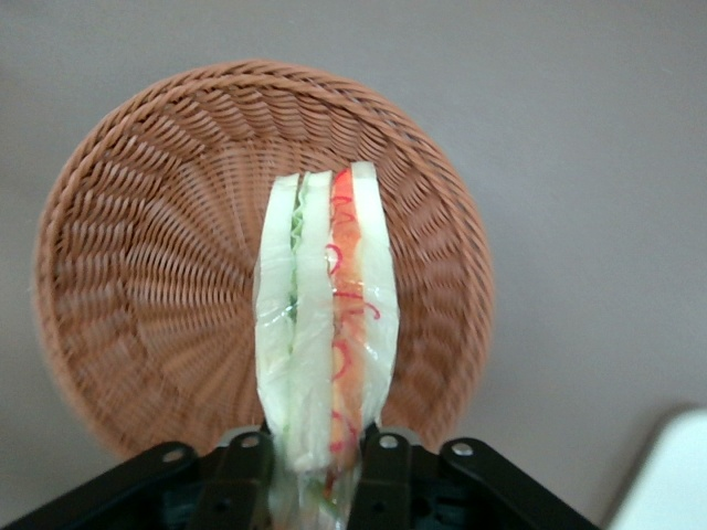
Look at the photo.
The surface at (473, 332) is 6 cm above the tabletop.
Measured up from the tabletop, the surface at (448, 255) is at 4 cm.
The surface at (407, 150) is 6 cm above the tabletop.
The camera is 32 cm above the tabletop.
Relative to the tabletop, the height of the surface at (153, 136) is 4 cm.
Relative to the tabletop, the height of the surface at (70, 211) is 5 cm.
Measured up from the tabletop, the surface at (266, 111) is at 3 cm.
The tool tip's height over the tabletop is 16 cm.
